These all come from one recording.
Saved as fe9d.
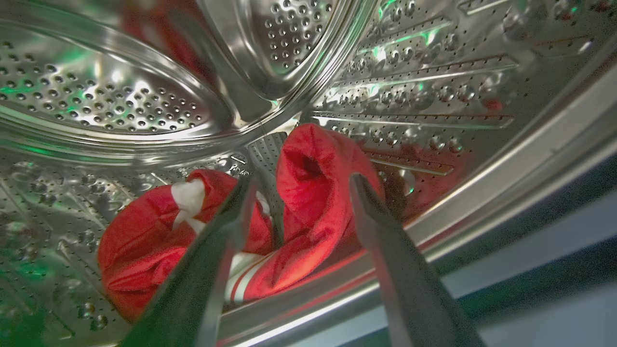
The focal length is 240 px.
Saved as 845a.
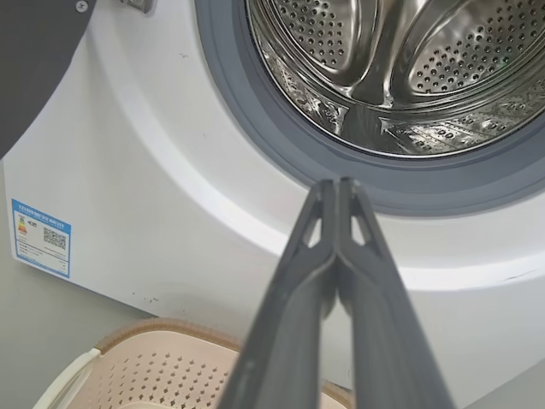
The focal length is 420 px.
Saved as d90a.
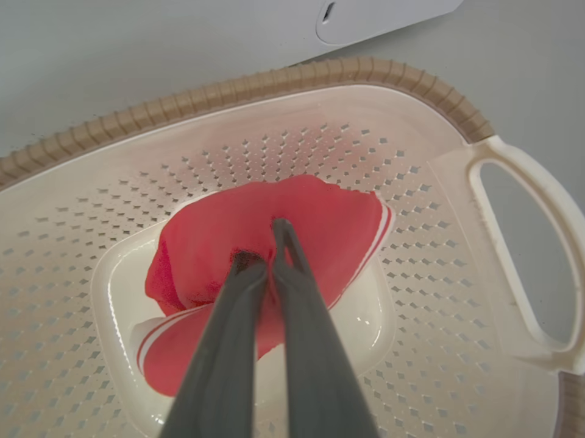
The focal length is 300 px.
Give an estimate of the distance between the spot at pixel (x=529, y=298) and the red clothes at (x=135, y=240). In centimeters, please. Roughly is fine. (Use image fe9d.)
29 cm
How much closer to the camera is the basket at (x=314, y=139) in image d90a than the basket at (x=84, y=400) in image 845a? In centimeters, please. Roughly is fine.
23 cm
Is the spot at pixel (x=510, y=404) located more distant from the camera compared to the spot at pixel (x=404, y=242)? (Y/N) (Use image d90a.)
N
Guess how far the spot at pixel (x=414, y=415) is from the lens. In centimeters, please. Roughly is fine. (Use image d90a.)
21 cm
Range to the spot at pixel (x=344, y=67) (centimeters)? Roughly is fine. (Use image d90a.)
14 cm
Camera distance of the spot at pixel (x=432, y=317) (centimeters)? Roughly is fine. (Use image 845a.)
43 cm
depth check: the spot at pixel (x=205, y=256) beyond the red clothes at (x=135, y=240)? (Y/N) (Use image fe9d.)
N
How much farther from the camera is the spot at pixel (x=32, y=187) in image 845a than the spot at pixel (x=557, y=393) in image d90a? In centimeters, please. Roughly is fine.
32 cm
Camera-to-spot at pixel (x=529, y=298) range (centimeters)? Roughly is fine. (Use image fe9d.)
10 cm
